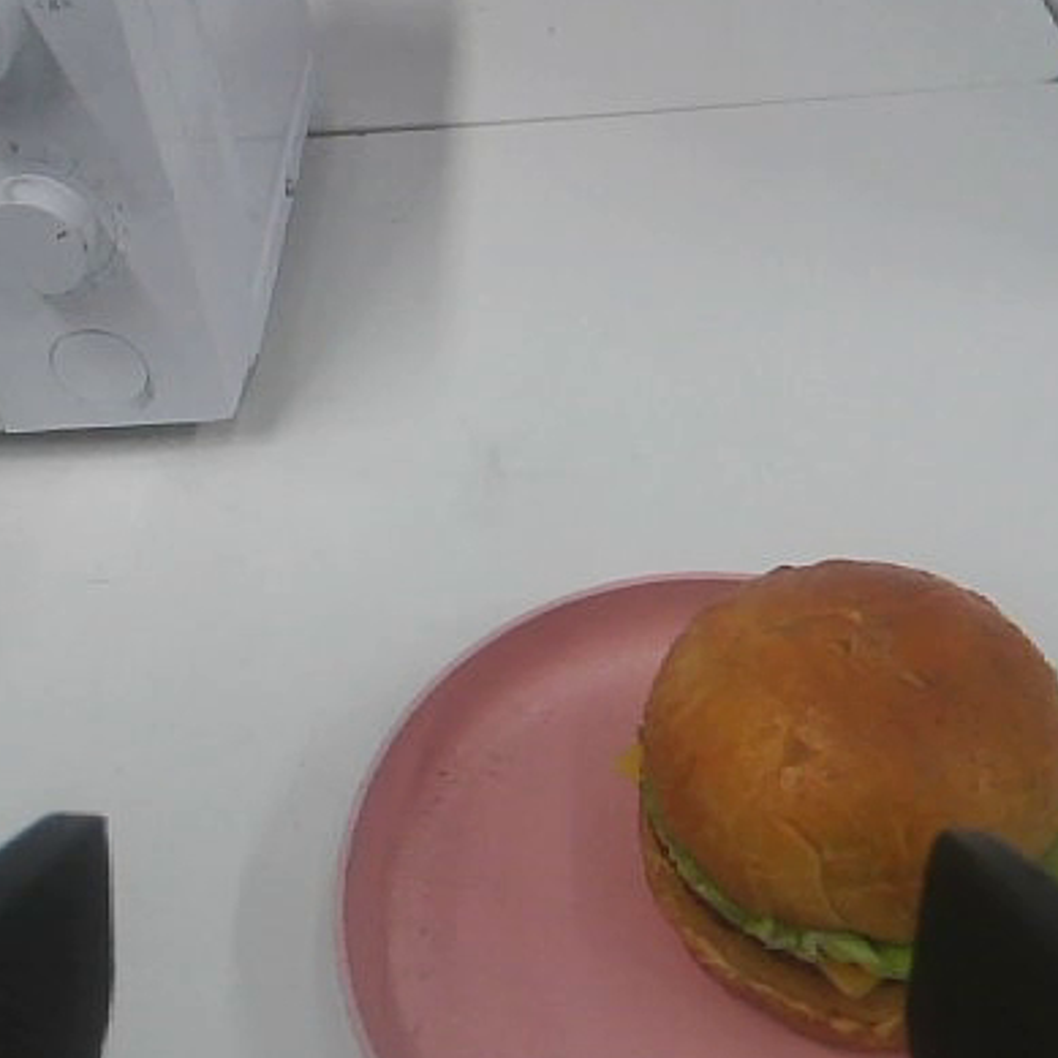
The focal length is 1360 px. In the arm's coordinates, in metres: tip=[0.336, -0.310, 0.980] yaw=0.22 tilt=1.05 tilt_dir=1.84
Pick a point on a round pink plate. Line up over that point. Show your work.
Round pink plate: pixel (496, 972)
Going straight down, the gripper lands: below the image
Offset right in the image ≈ -0.021 m
Offset up in the image ≈ 0.096 m
Image right, in the arm's axes = (cos(yaw), sin(yaw)) = (cos(0.22), sin(0.22)) = (0.976, 0.218)
Image up, in the arm's axes = (-sin(yaw), cos(yaw)) = (-0.218, 0.976)
Move = offset right * image right + offset up * image up = -0.021 * (0.976, 0.218) + 0.096 * (-0.218, 0.976) = (-0.041, 0.089) m
Target = tip + move = (0.336, -0.310) + (-0.041, 0.089) = (0.295, -0.221) m
Distance to move = sqrt((-0.041)^2 + 0.089^2) = 0.098 m
Already lined up (within 0.02 m)? 0.098 >= 0.02, so no
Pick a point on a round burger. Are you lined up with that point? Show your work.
Round burger: pixel (863, 779)
Going straight down, the gripper lands: below the image
Offset right in the image ≈ 0.068 m
Offset up in the image ≈ 0.103 m
Image right, in the arm's axes = (cos(yaw), sin(yaw)) = (cos(0.22), sin(0.22)) = (0.976, 0.218)
Image up, in the arm's axes = (-sin(yaw), cos(yaw)) = (-0.218, 0.976)
Move = offset right * image right + offset up * image up = 0.068 * (0.976, 0.218) + 0.103 * (-0.218, 0.976) = (0.044, 0.115) m
Target = tip + move = (0.336, -0.310) + (0.044, 0.115) = (0.380, -0.195) m
Distance to move = sqrt(0.044^2 + 0.115^2) = 0.123 m
Lined up (within 0.02 m)? 0.123 >= 0.02, so no
